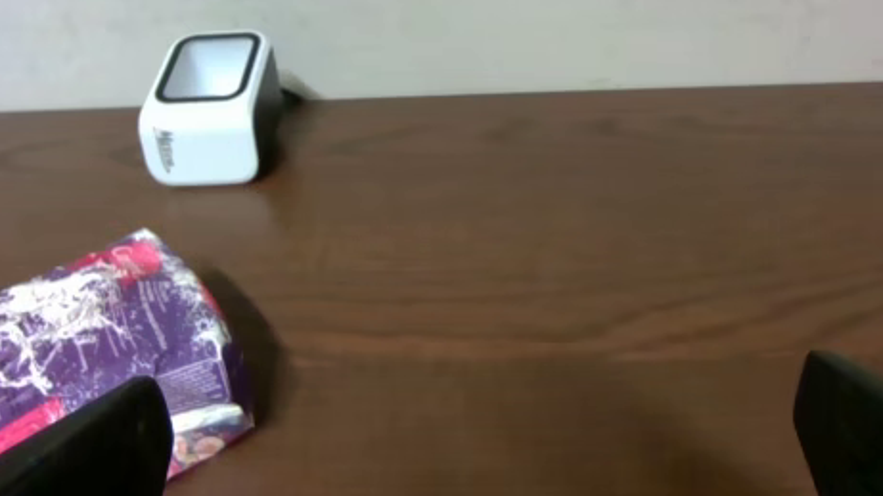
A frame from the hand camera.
[request] Fingertips to the white barcode scanner, what's the distance? Measure in meters. Number only.
[reply] 0.404
[request] Give the along-axis distance from the fingertip plane to the purple packet. Measure in meters. Number only.
[reply] 0.120
[request] Should the TCP slide left or right to align with the purple packet?
[reply] left
